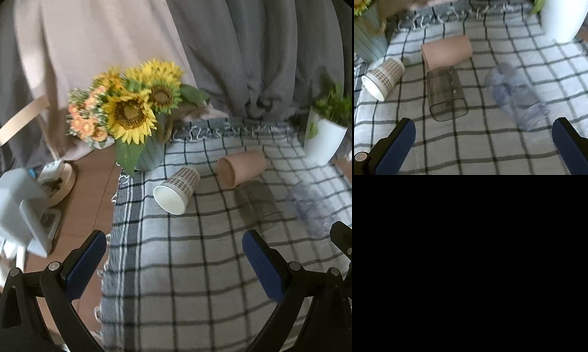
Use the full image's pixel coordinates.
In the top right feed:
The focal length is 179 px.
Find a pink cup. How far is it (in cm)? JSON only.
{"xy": [447, 51], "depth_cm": 37.4}
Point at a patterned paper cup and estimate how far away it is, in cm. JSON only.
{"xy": [383, 78], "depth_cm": 33.9}
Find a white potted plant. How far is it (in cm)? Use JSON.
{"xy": [565, 7], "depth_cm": 36.9}
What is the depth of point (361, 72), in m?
0.422
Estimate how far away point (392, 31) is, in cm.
52.0
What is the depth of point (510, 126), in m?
0.313
